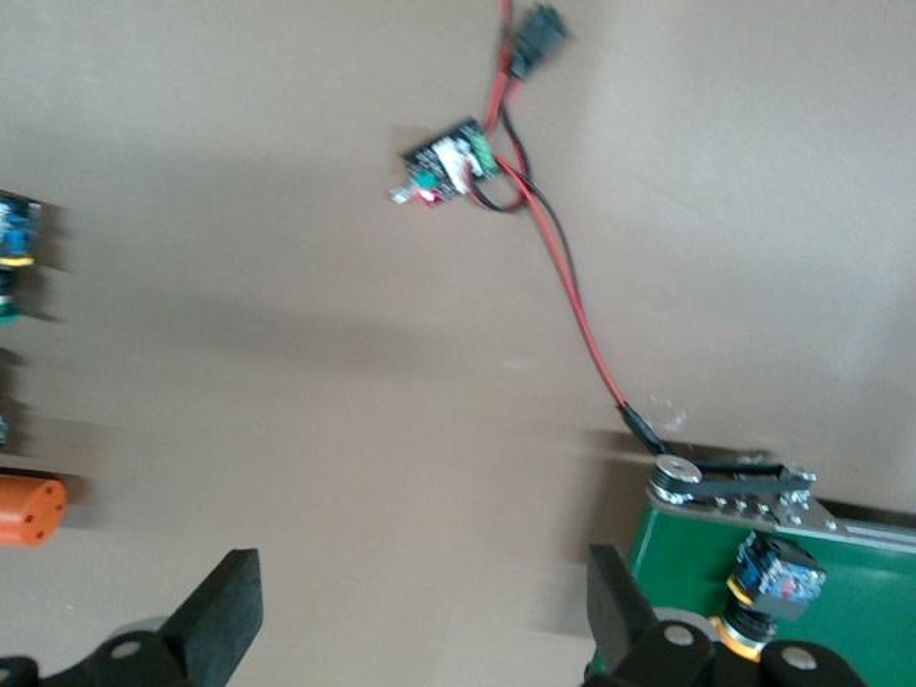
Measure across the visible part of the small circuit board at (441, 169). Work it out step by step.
True size ≈ 6.7 cm
Endpoints: (391, 197), (488, 144)
Size in pixels = √((488 - 391)² + (197 - 144)²) = 111 px
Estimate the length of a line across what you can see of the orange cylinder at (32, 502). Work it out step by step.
True size ≈ 4.6 cm
Endpoints: (32, 478), (32, 546)
Size in pixels = 546 - 478 = 68 px
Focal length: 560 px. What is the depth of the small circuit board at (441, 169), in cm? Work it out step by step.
Depth = focal length · true size / size in pixels = 560 · 6.7 / 111 = 33.8 cm
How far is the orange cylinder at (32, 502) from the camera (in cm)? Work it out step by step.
Depth = focal length · true size / size in pixels = 560 · 4.6 / 68 = 37.9 cm
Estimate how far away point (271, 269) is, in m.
0.356
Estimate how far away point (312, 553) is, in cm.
42.7
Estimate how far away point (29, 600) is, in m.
0.434
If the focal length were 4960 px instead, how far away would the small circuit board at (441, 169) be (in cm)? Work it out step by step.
Depth = focal length · true size / size in pixels = 4960 · 6.7 / 111 = 299.4 cm
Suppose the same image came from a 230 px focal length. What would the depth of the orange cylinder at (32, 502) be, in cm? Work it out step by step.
Depth = focal length · true size / size in pixels = 230 · 4.6 / 68 = 15.6 cm
